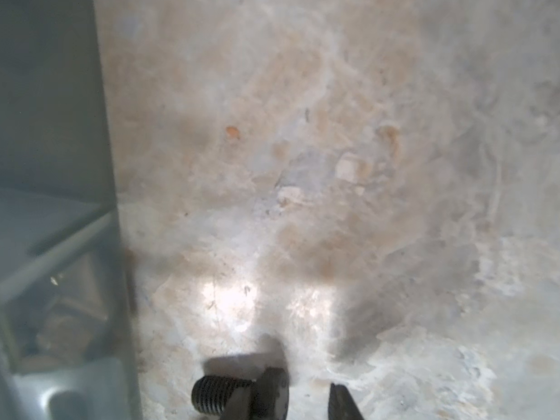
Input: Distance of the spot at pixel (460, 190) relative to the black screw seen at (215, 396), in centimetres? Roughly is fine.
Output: 10cm
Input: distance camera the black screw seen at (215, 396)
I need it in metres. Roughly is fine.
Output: 0.10m
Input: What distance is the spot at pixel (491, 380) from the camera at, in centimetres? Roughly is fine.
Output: 10cm
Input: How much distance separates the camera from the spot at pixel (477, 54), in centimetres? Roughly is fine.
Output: 7cm
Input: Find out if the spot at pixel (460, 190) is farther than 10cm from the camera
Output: no
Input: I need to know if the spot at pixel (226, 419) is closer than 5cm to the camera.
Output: no
